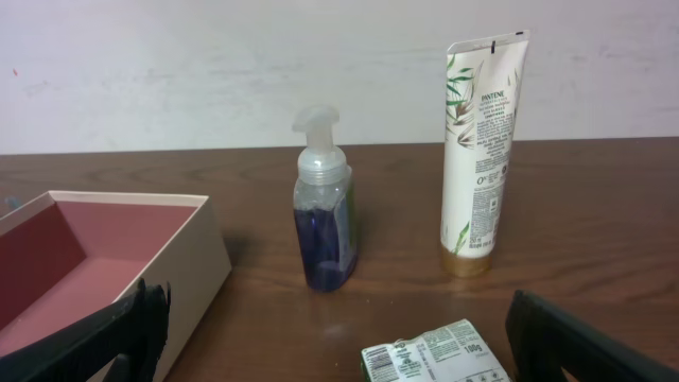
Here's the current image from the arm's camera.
As the image shows it, is the tube left or right of the bottle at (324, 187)? Right
Looking at this image, is the tube narrow enough for a gripper whose fingers open to 2.8 centimeters? No
If you start at the bottle and move toward the tube in the picture, do you go down or up? Up
